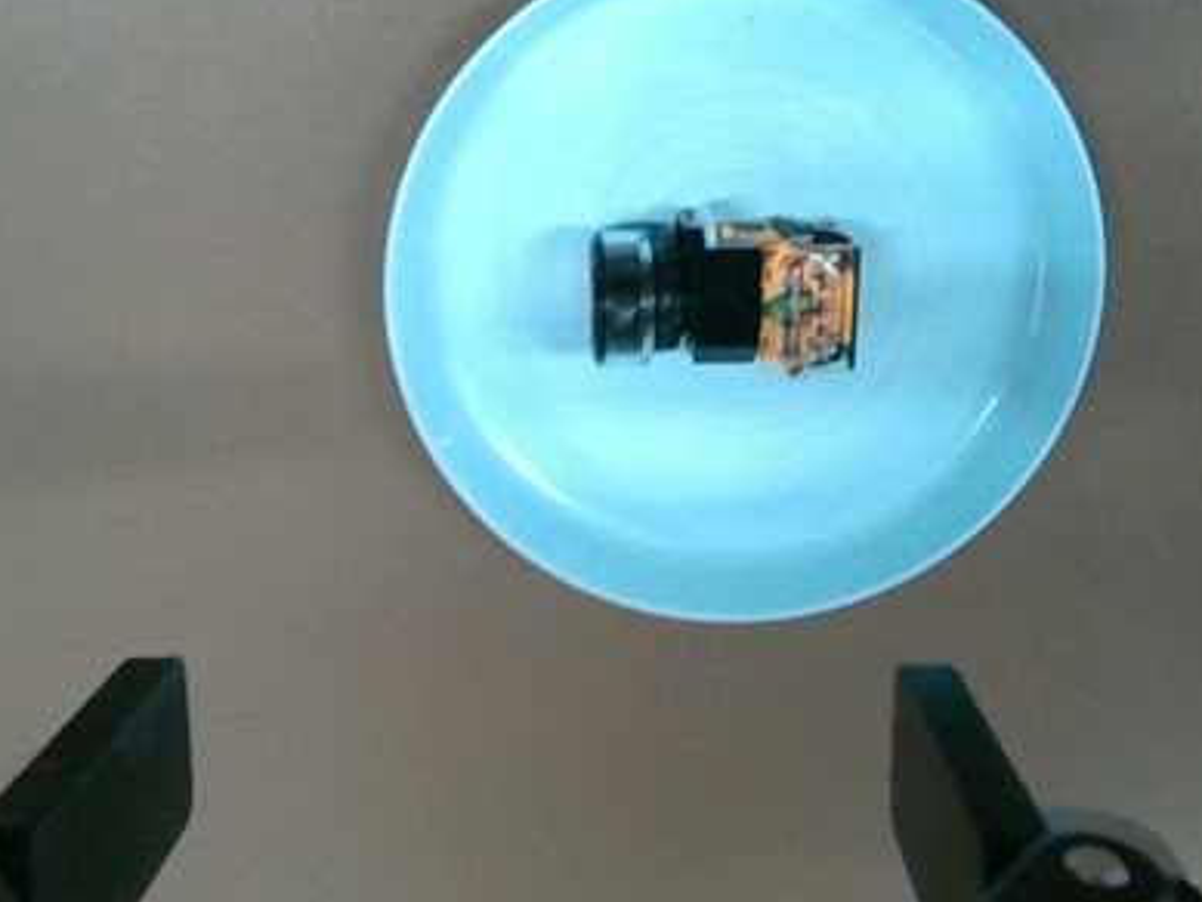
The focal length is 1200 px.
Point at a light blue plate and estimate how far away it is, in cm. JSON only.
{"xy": [548, 140], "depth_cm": 31.2}
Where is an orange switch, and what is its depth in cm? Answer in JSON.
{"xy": [736, 298], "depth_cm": 29.6}
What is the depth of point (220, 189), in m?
0.320
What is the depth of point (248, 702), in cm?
36.1
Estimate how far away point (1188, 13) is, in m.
0.311
